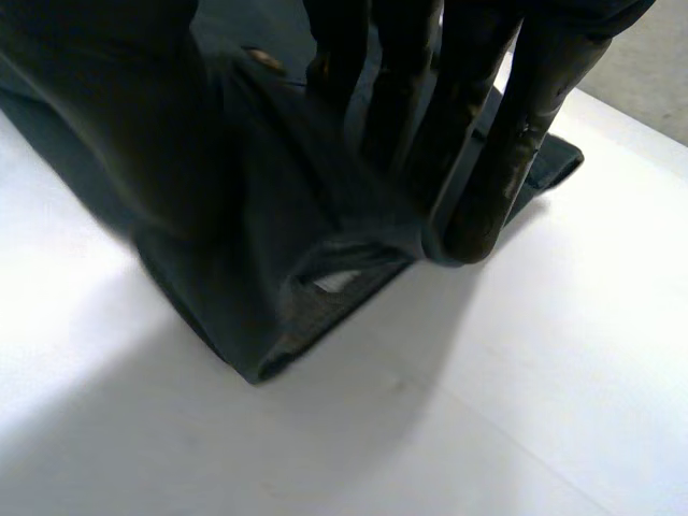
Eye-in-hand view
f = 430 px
Looking at pixel (645, 133) and pixel (684, 353), the one further back is pixel (645, 133).
Between pixel (658, 174) and pixel (679, 170), the distance is 0.057 meters.
In camera coordinates, pixel (658, 174) has a depth of 0.362 meters.
The range from the camera to pixel (679, 170) is 0.395 meters.
